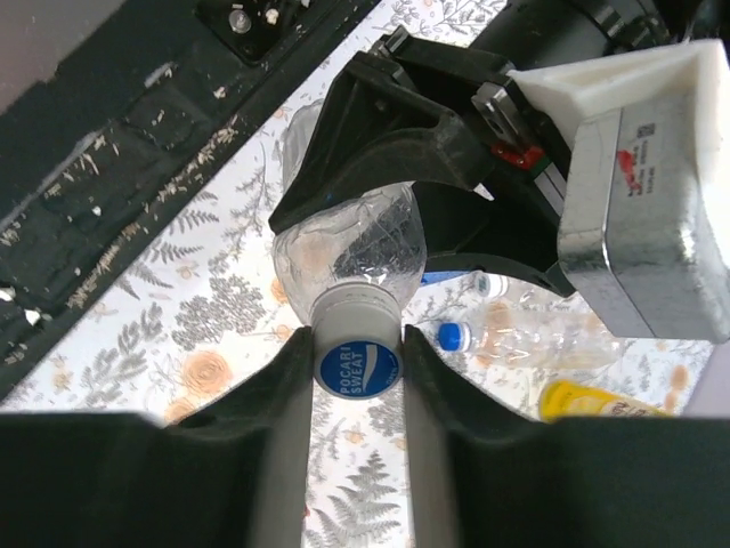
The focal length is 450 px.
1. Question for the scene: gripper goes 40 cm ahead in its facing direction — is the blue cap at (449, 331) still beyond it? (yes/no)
No
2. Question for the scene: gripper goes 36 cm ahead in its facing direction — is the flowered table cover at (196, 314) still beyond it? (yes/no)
No
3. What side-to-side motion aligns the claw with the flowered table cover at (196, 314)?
150 mm left
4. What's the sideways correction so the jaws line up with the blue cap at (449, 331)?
90 mm right
